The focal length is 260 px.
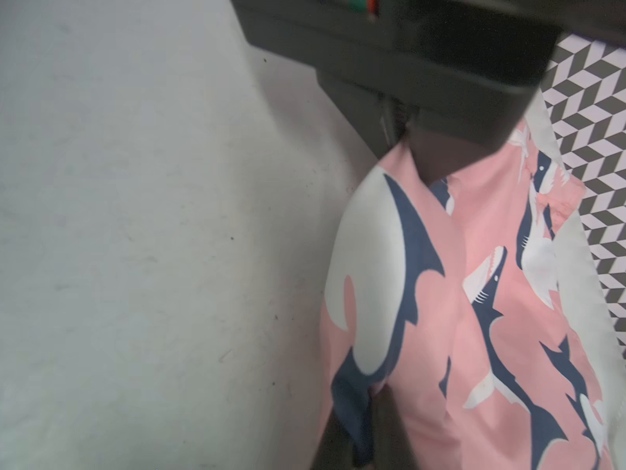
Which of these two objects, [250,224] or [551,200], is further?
[551,200]

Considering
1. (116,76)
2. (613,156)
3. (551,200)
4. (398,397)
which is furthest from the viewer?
(613,156)

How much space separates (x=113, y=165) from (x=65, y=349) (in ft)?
0.182

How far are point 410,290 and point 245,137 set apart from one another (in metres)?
0.094

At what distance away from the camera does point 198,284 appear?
10.3 cm

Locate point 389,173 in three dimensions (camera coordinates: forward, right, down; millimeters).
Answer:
(82, 24, -18)

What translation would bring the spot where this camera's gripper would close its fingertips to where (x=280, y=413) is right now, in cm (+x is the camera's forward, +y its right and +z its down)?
(1.7, -2.5, 1.7)

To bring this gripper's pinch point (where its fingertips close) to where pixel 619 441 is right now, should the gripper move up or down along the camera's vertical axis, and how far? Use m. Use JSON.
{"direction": "down", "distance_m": 0.182}

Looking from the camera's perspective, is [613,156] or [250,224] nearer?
[250,224]

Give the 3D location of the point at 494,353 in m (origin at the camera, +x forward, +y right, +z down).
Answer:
(0.166, 0.122, 0.074)

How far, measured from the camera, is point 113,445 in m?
0.085

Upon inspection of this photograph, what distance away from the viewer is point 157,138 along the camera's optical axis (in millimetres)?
104

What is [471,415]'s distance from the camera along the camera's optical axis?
132mm

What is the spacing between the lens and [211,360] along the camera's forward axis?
0.102m

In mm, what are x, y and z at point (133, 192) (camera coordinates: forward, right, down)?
(97, -62, -14)

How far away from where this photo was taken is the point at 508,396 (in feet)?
0.502

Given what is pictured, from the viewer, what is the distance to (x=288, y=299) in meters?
0.121

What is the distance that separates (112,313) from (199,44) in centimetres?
10.5

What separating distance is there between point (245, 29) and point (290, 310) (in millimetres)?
96

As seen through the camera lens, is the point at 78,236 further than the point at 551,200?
No

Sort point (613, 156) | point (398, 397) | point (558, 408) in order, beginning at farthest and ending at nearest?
point (613, 156) > point (558, 408) > point (398, 397)

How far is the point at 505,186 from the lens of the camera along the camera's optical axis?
0.172 metres

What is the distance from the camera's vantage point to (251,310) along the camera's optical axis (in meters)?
0.111

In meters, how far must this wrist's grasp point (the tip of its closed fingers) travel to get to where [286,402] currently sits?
0.033

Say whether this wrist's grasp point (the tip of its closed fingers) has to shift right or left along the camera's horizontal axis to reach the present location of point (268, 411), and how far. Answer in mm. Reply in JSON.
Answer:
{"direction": "left", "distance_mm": 30}

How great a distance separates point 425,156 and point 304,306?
0.079 metres

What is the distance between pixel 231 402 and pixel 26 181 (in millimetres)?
93
